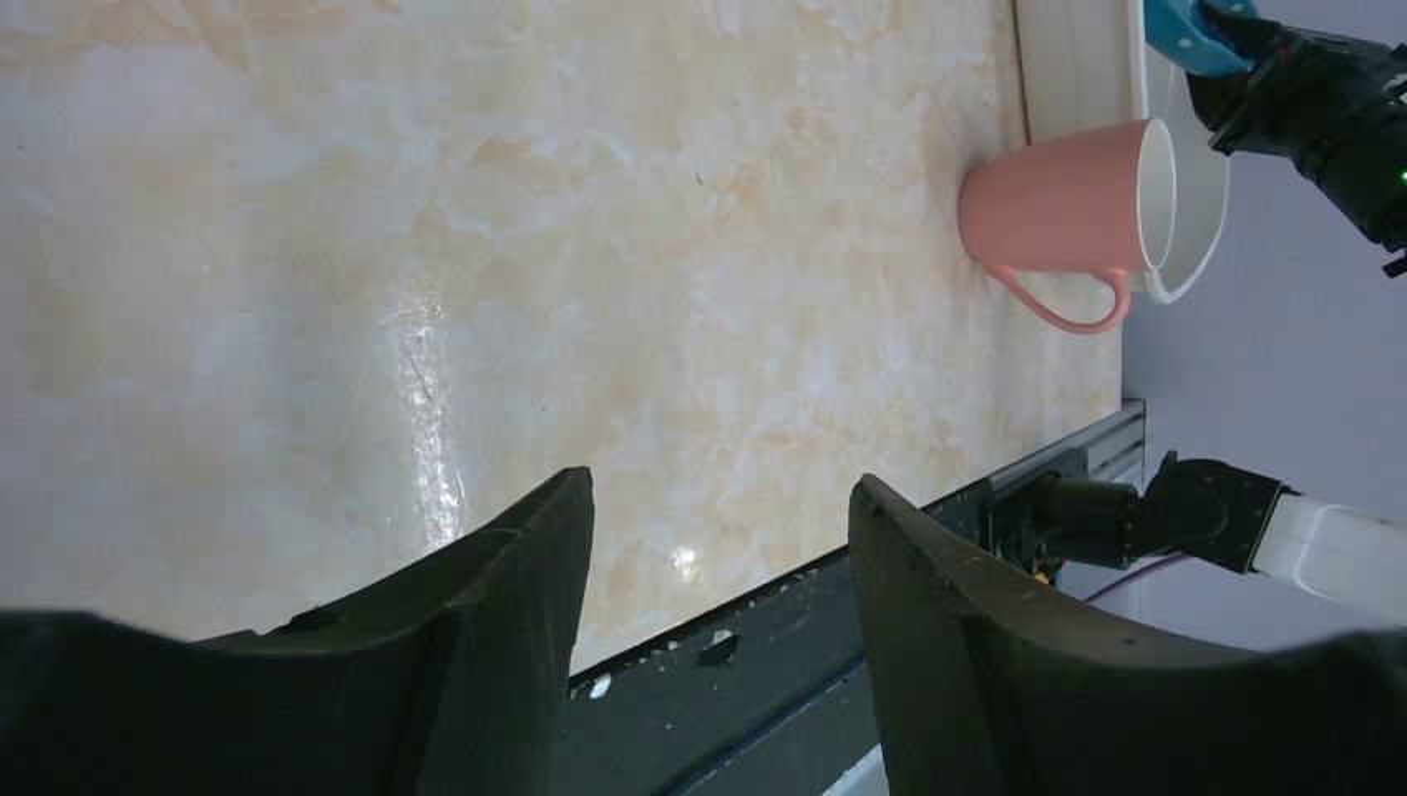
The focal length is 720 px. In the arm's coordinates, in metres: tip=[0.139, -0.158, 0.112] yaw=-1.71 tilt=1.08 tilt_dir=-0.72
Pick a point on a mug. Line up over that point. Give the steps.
Mug: at (1067, 208)
Spot straight below the gripper: (475, 451)
Offset right in the image ~ 0.309 m
Offset up in the image ~ 0.114 m
Image right, in the arm's axes = (cos(yaw), sin(yaw)) = (cos(-1.71), sin(-1.71)) = (-0.139, -0.990)
Image up, in the arm's axes = (-sin(yaw), cos(yaw)) = (0.990, -0.139)
Move = offset right * image right + offset up * image up = 0.309 * (-0.139, -0.990) + 0.114 * (0.990, -0.139) = (0.070, -0.322) m
Target = tip + move = (0.139, -0.158) + (0.070, -0.322) = (0.209, -0.480) m
Length of the move = sqrt(0.070**2 + (-0.322)**2) = 0.330 m
Lined up before the move (within 0.02 m)? 0.330 >= 0.02, so no
